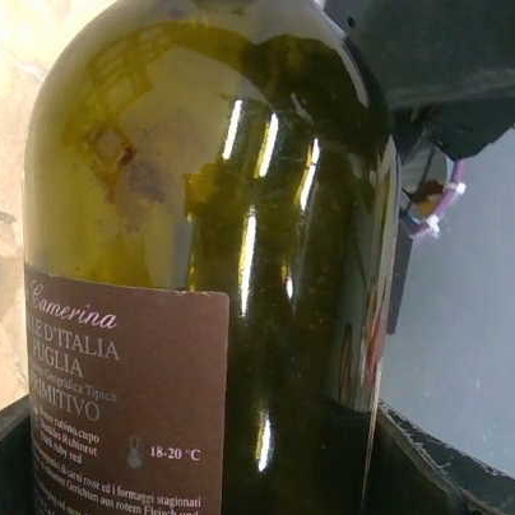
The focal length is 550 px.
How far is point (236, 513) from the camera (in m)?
0.088
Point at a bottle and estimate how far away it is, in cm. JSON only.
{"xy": [210, 179], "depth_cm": 7.8}
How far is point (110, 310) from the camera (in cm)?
8.3
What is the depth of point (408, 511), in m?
0.094
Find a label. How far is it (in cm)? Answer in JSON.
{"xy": [128, 344], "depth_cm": 8.3}
